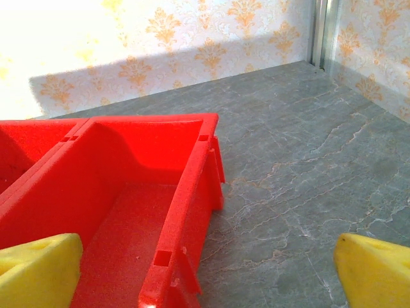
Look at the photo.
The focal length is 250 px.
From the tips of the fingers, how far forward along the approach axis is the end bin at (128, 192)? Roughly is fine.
Around 0.14 m
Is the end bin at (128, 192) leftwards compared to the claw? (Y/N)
Y
